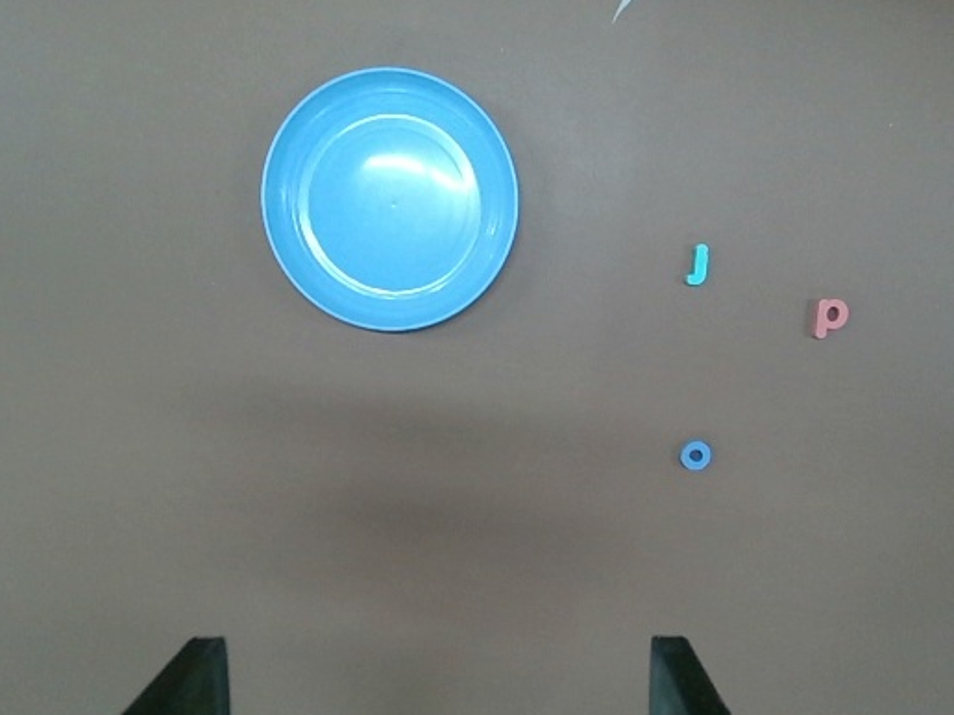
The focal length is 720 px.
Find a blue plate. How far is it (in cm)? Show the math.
Pixel: (389, 174)
Opposite edges: (390, 69), (390, 329)
Size in pixels = 329 - 69 = 260 px
Real size ≈ 19.8 cm
Distance from the camera = focal length × real size / size in pixels = 720 × 19.8 / 260 = 54.8 cm
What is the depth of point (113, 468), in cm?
61.2
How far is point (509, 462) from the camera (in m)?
0.609
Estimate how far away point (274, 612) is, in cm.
63.3
